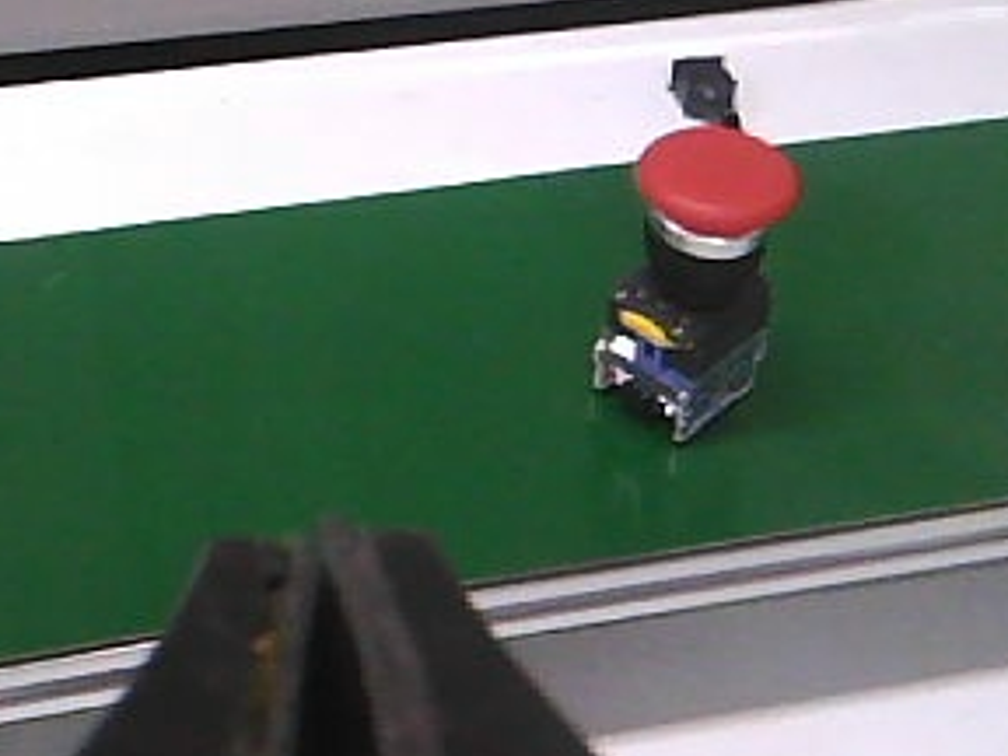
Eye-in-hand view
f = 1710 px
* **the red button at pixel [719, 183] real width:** 3.7 cm
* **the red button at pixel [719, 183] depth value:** 40.2 cm
